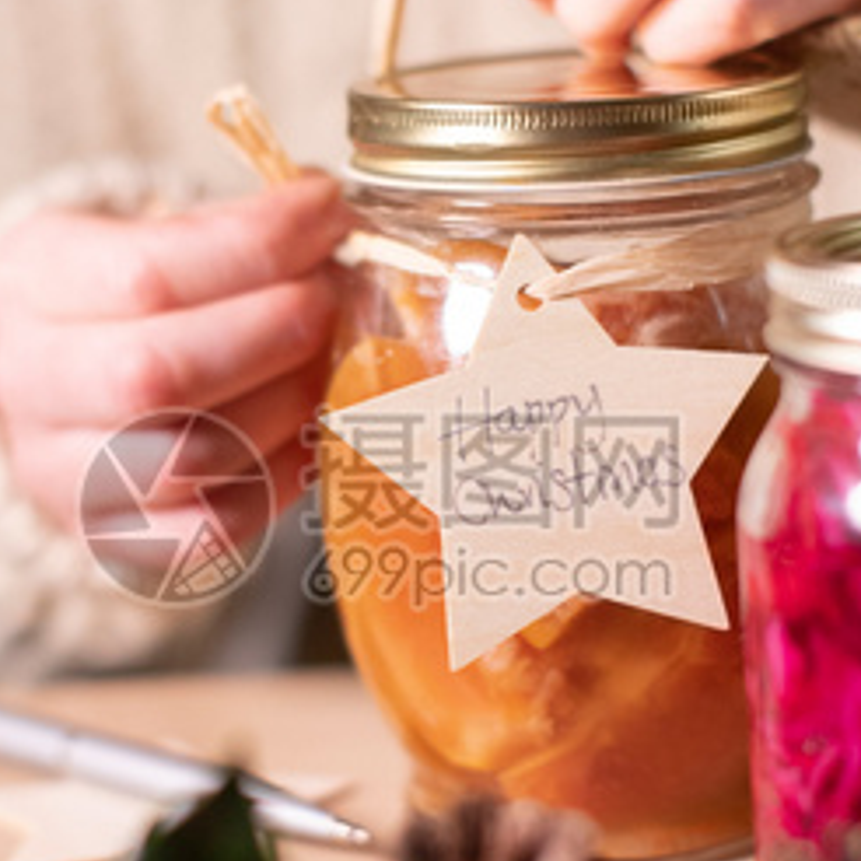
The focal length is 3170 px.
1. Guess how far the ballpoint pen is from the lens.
62.3 centimetres
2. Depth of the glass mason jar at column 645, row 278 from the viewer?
55.6 centimetres
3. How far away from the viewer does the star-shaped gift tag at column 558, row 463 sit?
55.4 centimetres
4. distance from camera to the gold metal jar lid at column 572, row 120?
54.5 centimetres
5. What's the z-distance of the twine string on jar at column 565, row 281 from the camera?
55.1 centimetres
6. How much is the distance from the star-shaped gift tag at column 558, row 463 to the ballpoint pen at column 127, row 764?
12.1 centimetres
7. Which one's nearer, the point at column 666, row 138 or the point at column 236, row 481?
the point at column 666, row 138
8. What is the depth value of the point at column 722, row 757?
57.6 centimetres
